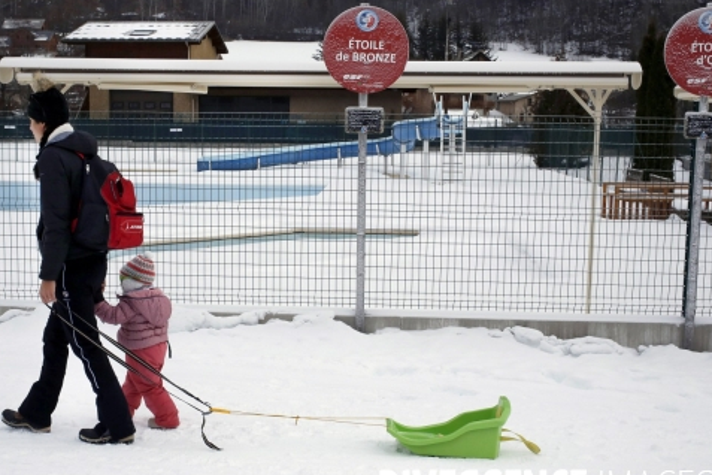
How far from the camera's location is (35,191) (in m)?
18.4

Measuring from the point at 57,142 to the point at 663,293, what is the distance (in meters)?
7.51

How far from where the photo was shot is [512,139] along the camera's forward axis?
342 inches

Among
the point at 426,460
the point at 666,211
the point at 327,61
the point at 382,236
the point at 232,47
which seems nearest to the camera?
the point at 426,460

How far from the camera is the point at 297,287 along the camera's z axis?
910 cm

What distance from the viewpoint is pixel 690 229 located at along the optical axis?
6.96m

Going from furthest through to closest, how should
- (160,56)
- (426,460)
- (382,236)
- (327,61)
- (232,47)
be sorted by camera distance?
(232,47) → (160,56) → (382,236) → (327,61) → (426,460)

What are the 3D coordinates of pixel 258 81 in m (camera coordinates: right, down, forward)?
(-0.88, -1.42, 7.27)

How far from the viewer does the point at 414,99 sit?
61.2 m

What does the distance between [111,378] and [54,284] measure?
614mm

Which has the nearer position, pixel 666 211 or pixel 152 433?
pixel 152 433

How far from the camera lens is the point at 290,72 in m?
7.23

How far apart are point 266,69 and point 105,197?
3.38 metres

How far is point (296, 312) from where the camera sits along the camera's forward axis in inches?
278

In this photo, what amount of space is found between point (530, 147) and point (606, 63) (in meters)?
1.57

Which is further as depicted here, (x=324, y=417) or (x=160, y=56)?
(x=160, y=56)

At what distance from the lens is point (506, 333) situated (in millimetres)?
6936

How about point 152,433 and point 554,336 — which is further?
point 554,336

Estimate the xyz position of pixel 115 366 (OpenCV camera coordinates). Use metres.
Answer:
(-1.73, 0.93, 5.76)

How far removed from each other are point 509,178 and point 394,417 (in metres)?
4.95

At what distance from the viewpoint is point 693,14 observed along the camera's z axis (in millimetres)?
6863

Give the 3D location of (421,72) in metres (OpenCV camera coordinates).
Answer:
(0.59, -1.47, 7.19)

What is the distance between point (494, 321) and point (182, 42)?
40.2 metres
